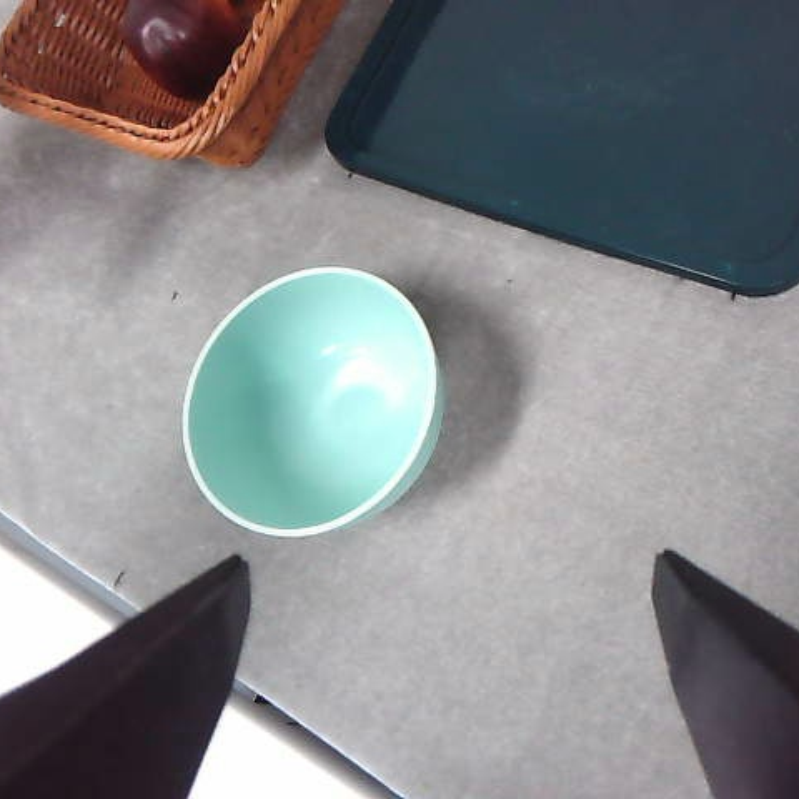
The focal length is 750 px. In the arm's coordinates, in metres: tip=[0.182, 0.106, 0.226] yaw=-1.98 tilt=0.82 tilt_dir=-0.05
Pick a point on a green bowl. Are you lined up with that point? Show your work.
Green bowl: pixel (313, 400)
Spot straight below the gripper: (628, 652)
Offset right in the image ≈ -0.142 m
Offset up in the image ≈ 0.119 m
Image right, in the arm's axes = (cos(yaw), sin(yaw)) = (cos(-1.98), sin(-1.98)) = (-0.398, -0.917)
Image up, in the arm's axes = (-sin(yaw), cos(yaw)) = (0.917, -0.398)
Move = offset right · image right + offset up · image up = -0.142 · (-0.398, -0.917) + 0.119 · (0.917, -0.398) = (0.166, 0.083) m
New position = tip + move = (0.182, 0.106) + (0.166, 0.083) = (0.348, 0.189) m
Length of the move = √(0.166² + 0.083²) = 0.186 m
Lined up (within 0.02 m)? 0.186 ≥ 0.02, so no
